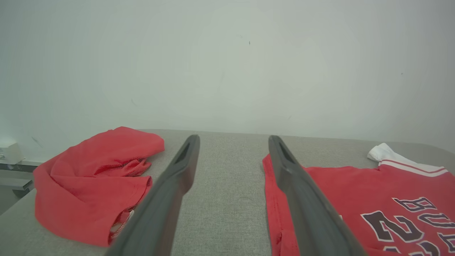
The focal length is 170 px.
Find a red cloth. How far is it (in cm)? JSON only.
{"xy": [89, 184], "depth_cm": 24.8}
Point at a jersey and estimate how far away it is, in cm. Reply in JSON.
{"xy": [355, 192], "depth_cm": 29.0}
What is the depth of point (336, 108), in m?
0.649
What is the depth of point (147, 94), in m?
0.621
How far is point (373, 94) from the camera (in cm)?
63.0
